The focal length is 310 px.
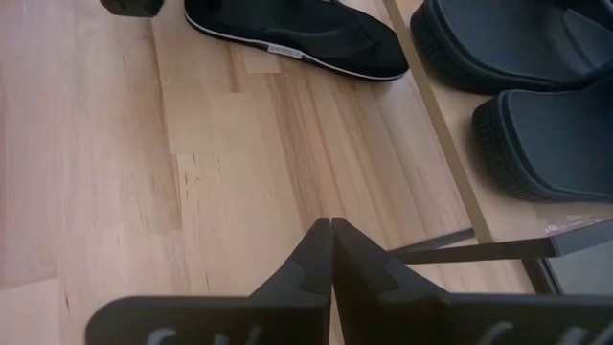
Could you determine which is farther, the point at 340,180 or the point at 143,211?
the point at 340,180

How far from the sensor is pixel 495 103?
20.0 cm

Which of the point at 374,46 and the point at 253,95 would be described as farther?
the point at 374,46

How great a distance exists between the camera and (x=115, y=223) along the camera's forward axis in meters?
0.26

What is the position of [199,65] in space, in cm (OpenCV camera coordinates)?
(-11.5, -12.1, 34.3)

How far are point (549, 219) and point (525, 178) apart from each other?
52mm

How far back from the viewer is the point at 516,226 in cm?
20.6

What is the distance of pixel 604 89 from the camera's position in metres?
0.24

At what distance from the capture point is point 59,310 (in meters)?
0.23

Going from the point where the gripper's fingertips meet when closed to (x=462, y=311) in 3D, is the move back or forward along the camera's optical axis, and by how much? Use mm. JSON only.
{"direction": "back", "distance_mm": 74}

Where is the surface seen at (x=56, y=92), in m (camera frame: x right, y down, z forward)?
(-0.230, -0.076, 0.285)

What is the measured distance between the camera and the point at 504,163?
0.19 metres

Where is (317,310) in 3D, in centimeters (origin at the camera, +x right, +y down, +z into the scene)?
(0.2, 1.5, 3.5)

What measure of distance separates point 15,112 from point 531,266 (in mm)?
570

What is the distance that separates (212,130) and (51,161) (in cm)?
13.9

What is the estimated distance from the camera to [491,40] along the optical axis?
22.5 centimetres

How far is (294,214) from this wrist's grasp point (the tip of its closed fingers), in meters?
0.21

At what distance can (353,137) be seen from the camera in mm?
375

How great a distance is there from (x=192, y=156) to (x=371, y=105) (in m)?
0.23

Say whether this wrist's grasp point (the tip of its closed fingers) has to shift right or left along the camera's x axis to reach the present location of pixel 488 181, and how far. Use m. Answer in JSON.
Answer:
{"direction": "right", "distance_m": 0.117}

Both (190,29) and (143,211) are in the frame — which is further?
(190,29)

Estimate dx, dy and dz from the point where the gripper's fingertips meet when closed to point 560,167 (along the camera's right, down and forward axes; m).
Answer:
(0.152, -0.023, 0.085)

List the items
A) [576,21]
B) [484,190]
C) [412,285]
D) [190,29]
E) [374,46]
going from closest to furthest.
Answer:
1. [412,285]
2. [484,190]
3. [576,21]
4. [190,29]
5. [374,46]

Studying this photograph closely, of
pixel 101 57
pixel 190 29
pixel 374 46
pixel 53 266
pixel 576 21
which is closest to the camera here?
pixel 53 266

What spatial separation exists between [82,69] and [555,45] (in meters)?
0.43

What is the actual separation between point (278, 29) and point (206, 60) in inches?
3.76

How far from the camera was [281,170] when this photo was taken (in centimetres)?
32.9
